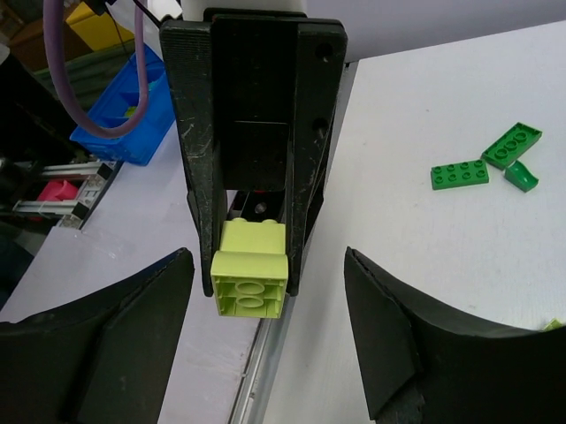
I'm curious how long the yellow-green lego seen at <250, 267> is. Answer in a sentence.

The true length of the yellow-green lego seen at <250, 267>, not its pixel size, is 48 mm.

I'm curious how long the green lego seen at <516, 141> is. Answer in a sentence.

The true length of the green lego seen at <516, 141>, not its pixel size, is 68 mm.

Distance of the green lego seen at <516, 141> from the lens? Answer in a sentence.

The green lego seen at <516, 141> sits 427 mm from the camera.

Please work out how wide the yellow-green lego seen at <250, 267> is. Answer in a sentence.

Measured across, the yellow-green lego seen at <250, 267> comes to 32 mm.

